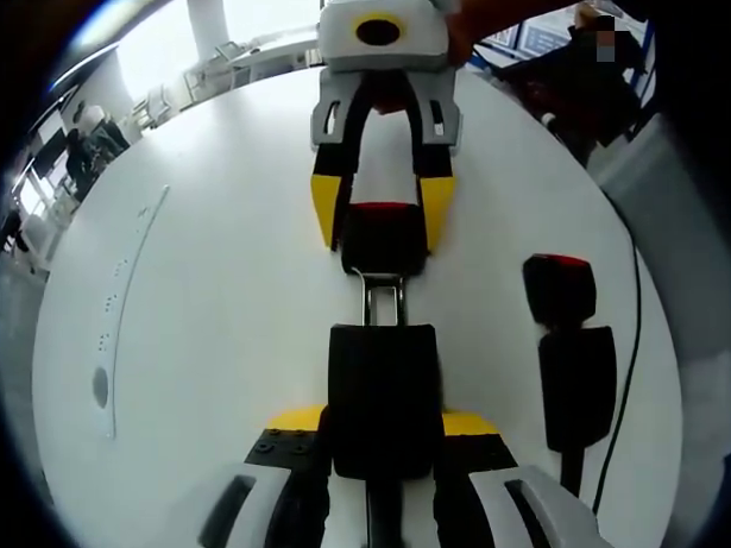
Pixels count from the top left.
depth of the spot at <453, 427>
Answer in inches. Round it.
3 in

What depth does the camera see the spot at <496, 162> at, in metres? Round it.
0.22 m

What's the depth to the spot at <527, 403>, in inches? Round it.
4 in

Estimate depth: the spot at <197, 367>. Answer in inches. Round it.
5 in

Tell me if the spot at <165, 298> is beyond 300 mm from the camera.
no

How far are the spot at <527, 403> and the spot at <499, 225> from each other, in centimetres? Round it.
13 cm

